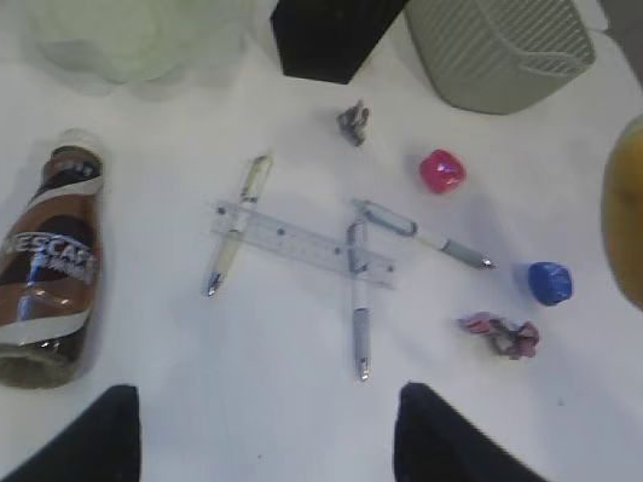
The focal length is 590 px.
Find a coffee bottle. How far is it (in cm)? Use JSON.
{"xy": [28, 341], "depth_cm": 30.0}
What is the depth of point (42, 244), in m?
0.326
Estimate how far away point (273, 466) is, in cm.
38.3
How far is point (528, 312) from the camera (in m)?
0.545
